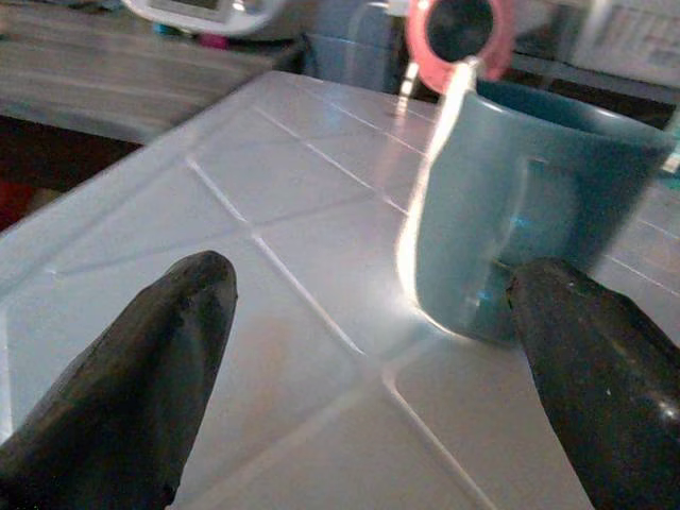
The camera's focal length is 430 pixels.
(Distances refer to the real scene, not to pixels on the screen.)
distance from pixel [295, 89] to pixel [269, 137] is roughly 8 inches
Pixel [269, 137] appears at a camera distance of 13 inches.
The range from the camera to pixel [429, 36] is 21 inches.
The depth of pixel [641, 332] is 3 inches.
From the lens, pixel [256, 102] is about 17 inches away.
